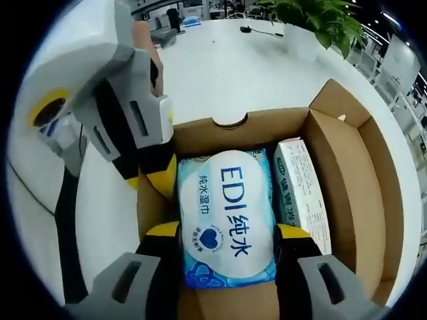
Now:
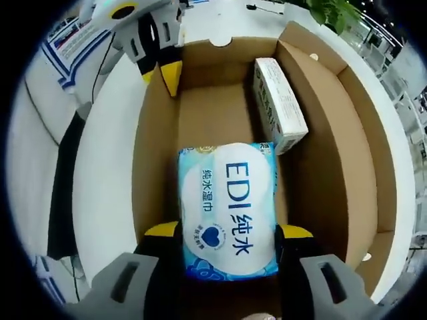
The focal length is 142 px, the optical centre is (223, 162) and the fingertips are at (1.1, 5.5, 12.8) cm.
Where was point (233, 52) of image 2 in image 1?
[247, 131]
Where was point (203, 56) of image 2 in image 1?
[203, 138]
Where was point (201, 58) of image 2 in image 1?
[201, 140]
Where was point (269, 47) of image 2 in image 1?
[297, 121]
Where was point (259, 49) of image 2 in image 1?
[282, 125]
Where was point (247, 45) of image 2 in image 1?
[267, 122]
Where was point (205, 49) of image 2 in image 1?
[206, 131]
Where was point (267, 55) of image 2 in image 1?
[293, 132]
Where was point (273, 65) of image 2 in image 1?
[301, 152]
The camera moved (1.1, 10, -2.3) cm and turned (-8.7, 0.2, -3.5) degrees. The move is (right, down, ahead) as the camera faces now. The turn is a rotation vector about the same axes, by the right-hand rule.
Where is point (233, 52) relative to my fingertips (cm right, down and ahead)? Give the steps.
Match in image 1: (247, 131)
Lens distortion: too large to triangulate
Depth by eye ≈ 14.4 cm
Right of the camera ≈ 1.3 cm
Down from the camera ≈ -14.6 cm
From the fingertips = (right, down, depth) - fingertips = (1.3, -14.6, 14.4) - (1.1, 5.5, 12.8) = (0.2, -20.1, 1.6) cm
Between the fingers? no
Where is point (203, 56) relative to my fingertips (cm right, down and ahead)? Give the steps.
Match in image 1: (203, 138)
Lens distortion: too large to triangulate
Depth by eye ≈ 14.6 cm
Right of the camera ≈ -2.8 cm
Down from the camera ≈ -14.0 cm
From the fingertips = (right, down, depth) - fingertips = (-2.8, -14.0, 14.6) - (1.1, 5.5, 12.8) = (-3.9, -19.5, 1.8) cm
Between the fingers? no
